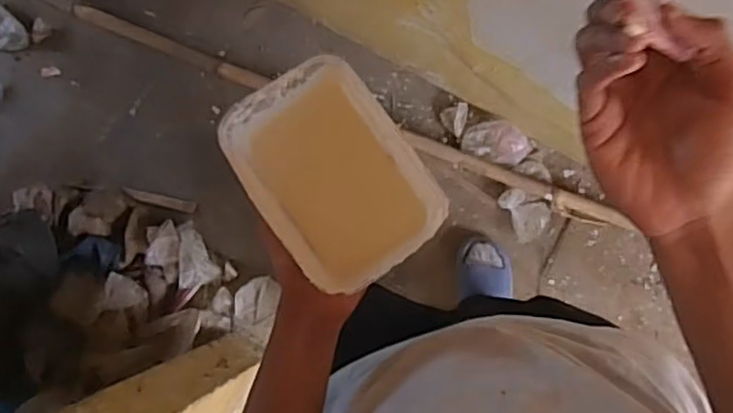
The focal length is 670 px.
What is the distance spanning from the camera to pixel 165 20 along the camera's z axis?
1.552 metres

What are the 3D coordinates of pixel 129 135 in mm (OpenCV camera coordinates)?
(-559, -168, 1572)

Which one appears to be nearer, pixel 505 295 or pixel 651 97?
pixel 651 97

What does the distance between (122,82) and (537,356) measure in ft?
4.429

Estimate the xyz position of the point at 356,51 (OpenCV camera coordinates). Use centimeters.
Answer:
(-2.3, -35.5, 152.8)

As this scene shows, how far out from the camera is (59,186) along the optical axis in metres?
1.527

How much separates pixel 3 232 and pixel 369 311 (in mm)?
819

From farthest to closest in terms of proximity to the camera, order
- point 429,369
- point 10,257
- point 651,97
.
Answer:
point 10,257 > point 429,369 > point 651,97

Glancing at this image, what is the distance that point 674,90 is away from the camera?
0.376m

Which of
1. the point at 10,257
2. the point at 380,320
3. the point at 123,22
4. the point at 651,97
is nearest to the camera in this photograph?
the point at 651,97

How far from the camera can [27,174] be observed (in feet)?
5.222

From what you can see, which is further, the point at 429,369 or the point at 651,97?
the point at 429,369

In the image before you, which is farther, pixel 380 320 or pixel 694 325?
pixel 380 320

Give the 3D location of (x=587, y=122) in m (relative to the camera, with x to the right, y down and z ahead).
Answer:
(0.123, -0.047, 0.372)

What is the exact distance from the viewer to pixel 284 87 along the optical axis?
1.723 ft

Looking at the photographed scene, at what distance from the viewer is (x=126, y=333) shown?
1444 mm

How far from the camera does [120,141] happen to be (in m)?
1.571

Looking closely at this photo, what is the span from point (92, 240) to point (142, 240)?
0.344ft

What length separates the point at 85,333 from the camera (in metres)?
1.402

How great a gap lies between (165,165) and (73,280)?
33.0 cm

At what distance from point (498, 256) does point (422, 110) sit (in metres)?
0.357

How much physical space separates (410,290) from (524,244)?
0.890 ft

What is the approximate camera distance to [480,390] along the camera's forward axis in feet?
1.459
